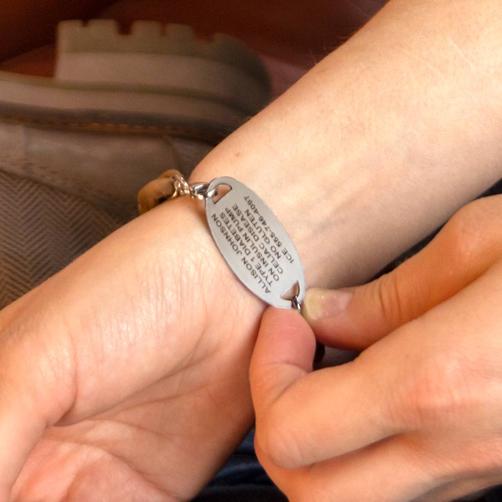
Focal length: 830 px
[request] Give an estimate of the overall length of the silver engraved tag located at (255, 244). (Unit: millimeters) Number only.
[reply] 42
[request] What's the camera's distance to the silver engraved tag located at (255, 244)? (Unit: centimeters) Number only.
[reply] 23.2
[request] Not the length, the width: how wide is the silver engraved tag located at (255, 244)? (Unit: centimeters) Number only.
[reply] 1.8
